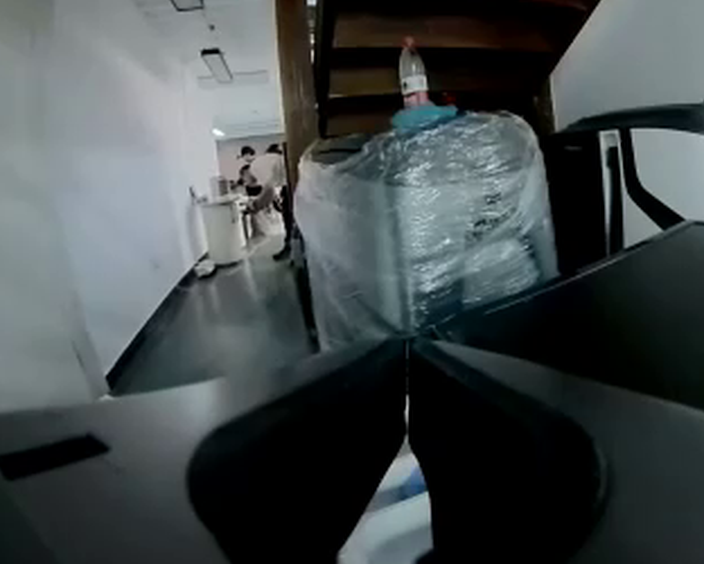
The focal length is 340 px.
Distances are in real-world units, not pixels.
Measure how far pixel (x=605, y=197) and pixel (x=400, y=210) are from each other. Roughly is fine. Tell me briefly.
approx 75 cm
Estimate the distance that separates pixel (x=125, y=147) and pixel (x=465, y=73). Roughly is fine. Answer in a sentence.
The distance is about 247 cm.
What distance is pixel (x=605, y=197) from the camera at? Roughly is fine. Tell me briefly.
85 cm.
Pixel (x=276, y=265) is how far from the camera? Roughly is fine. Tell me briefly.
Approximately 387 cm.
Pixel (x=465, y=73) or pixel (x=134, y=113), farther from camera? Answer in a sentence.
Pixel (x=134, y=113) is farther.
